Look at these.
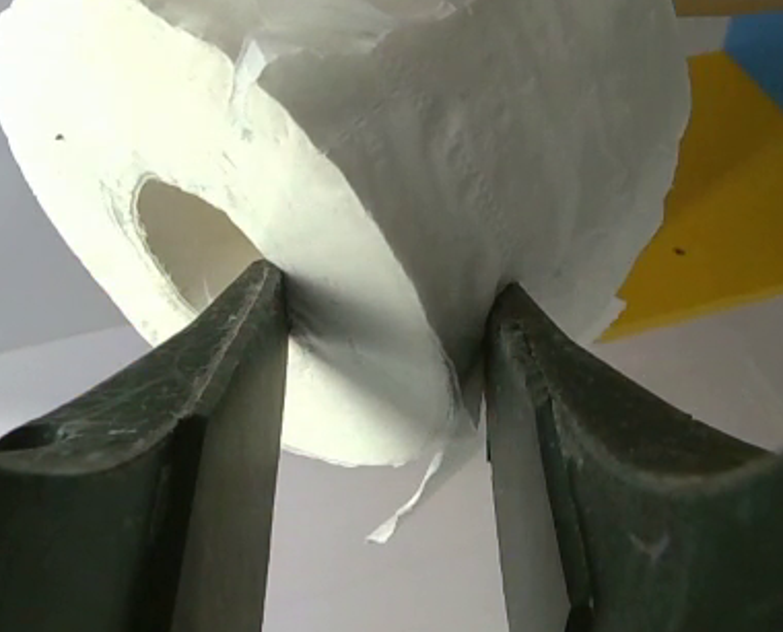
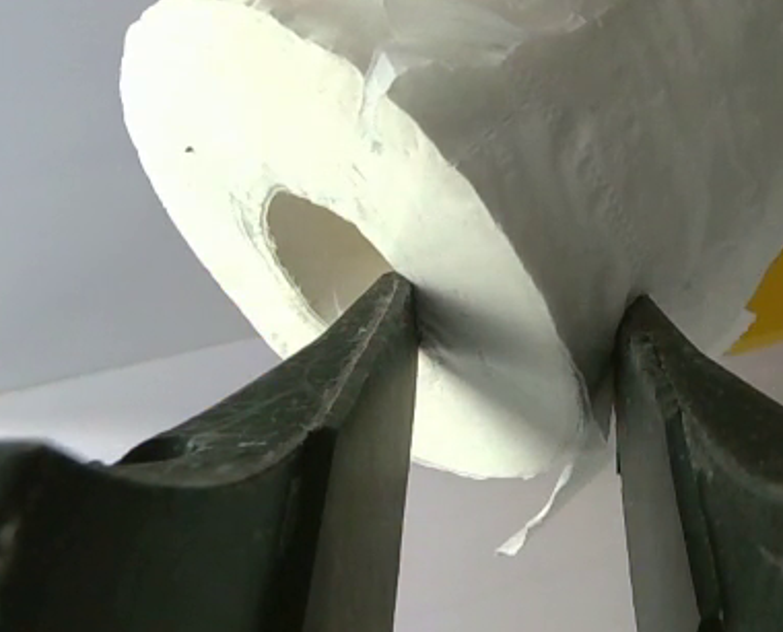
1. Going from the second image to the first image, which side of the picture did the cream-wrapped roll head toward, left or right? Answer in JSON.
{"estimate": "left"}
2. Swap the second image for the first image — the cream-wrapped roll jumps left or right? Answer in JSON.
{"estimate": "left"}
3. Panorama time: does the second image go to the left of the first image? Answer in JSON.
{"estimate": "yes"}
